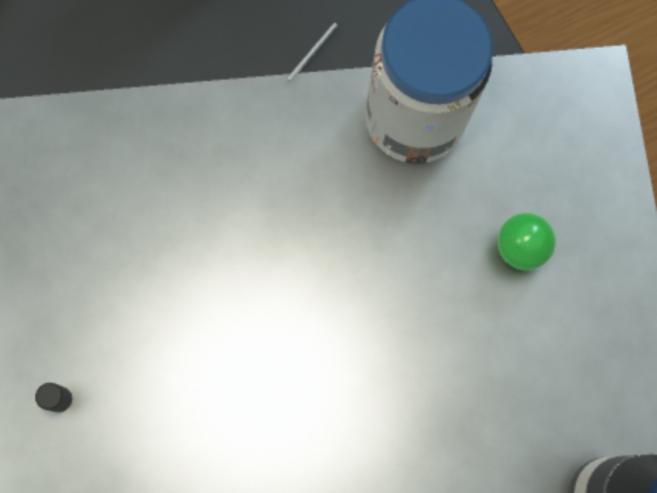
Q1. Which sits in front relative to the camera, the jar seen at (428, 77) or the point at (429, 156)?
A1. the jar seen at (428, 77)

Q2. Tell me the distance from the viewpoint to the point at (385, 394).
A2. 712 mm

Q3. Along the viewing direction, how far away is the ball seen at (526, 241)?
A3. 697 mm

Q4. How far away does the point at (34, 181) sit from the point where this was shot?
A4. 737 mm

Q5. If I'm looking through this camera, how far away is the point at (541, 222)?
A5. 703 mm

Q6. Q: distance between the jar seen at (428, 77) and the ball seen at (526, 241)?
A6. 144 mm

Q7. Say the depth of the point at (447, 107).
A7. 635 mm

